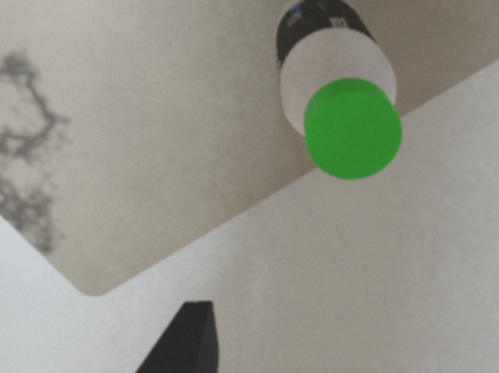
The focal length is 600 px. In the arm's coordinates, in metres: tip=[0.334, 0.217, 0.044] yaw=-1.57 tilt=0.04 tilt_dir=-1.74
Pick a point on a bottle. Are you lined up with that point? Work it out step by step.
Bottle: at (336, 86)
Going straight down, the gripper lands at: (324, 134)
Offset right in the image ≈ 0.005 m
Offset up in the image ≈ 0.012 m
Image right, in the arm's axes = (cos(yaw), sin(yaw)) = (cos(-1.57), sin(-1.57)) = (0.001, -1.000)
Image up, in the arm's axes = (-sin(yaw), cos(yaw)) = (1.000, 0.001)
Move = offset right × image right + offset up × image up = 0.005 × (0.001, -1.000) + 0.012 × (1.000, 0.001) = (0.012, -0.005) m
New position = tip + move = (0.334, 0.217) + (0.012, -0.005) = (0.346, 0.212) m
Length of the move = √(0.012² + (-0.005)²) = 0.013 m
Lined up (within 0.02 m)? 0.013 < 0.02, so yes
